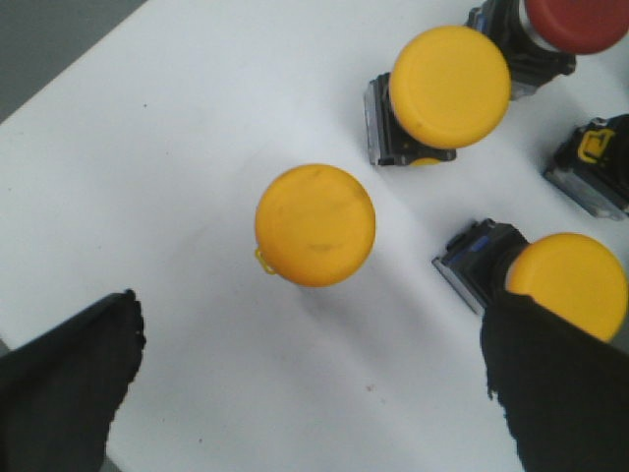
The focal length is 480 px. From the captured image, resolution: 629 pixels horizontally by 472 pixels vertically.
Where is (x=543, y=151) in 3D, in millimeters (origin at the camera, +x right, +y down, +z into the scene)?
(107, -29, 229)

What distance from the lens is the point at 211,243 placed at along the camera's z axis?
218 millimetres

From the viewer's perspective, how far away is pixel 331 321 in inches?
8.69

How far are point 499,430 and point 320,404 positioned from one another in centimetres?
8.4

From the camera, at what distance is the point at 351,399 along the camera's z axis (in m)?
0.220

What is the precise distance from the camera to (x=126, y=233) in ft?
0.707

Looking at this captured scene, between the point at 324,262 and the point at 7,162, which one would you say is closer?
the point at 324,262

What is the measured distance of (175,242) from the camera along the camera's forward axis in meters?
0.217

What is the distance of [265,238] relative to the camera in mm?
147

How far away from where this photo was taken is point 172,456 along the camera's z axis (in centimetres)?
21.5

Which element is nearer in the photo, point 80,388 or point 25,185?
point 80,388

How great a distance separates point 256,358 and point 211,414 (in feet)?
0.102

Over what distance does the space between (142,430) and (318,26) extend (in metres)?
0.198

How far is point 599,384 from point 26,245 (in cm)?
22.0

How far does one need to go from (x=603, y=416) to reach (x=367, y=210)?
0.091 metres

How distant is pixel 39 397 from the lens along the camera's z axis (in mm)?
67

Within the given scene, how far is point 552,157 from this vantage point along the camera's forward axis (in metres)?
0.229

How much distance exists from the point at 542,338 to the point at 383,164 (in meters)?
0.131

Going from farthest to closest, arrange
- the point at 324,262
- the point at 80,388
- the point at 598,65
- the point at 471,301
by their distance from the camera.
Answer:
the point at 598,65 → the point at 471,301 → the point at 324,262 → the point at 80,388

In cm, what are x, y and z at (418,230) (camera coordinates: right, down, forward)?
(4.8, 0.8, 22.5)

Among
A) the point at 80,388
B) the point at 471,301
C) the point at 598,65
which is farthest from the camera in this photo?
the point at 598,65

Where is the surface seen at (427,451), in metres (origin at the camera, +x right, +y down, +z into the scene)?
(0.051, 0.109, 0.222)

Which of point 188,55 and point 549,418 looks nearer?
point 549,418
